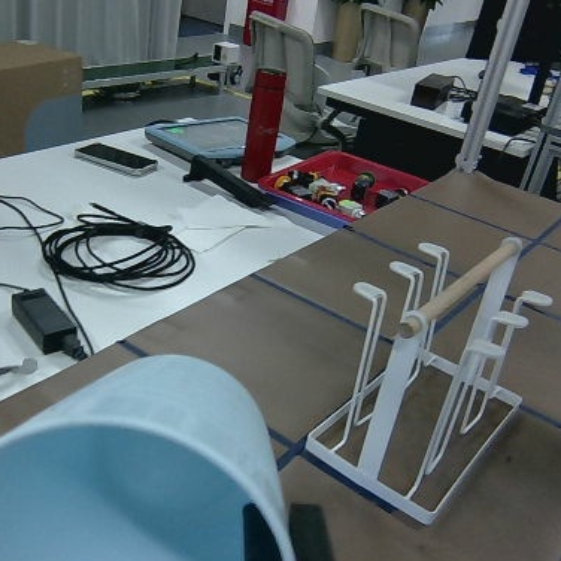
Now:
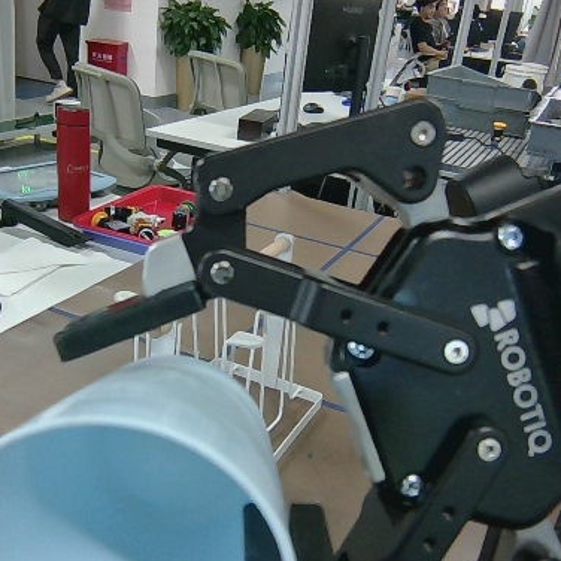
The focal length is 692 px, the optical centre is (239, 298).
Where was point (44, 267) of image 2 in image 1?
[231, 227]
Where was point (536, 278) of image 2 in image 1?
moved
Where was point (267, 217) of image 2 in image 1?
[453, 198]
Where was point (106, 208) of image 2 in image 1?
[289, 172]
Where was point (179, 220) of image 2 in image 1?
[359, 190]
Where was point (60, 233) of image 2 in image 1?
[245, 194]
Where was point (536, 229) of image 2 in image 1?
moved
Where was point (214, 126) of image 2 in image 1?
[386, 88]
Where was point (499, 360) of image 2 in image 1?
out of view
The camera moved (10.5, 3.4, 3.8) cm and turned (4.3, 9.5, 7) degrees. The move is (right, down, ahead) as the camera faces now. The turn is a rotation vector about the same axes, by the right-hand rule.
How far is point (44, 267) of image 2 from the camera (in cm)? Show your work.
In image 1: (231, 227)
Lens distortion: small
Without the rotation = (231, 227) rotated by (-4.3, -9.5, -7) degrees = (110, 287)
Disparity in x = 110 - 44 = 66 px
Pixels from centre = 110 - 239 = -129 px
Depth = (focal length * move right - pixels from centre * move ahead) / disparity = (692 * 10.5 - (-129) * 3.8) / 66 = (7266 - (-490.2)) / 66 = 7756.2 / 66 = 117.5 cm
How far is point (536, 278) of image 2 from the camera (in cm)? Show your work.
In image 1: it moved, so can't triangulate
Estimated depth: about 16.6 cm
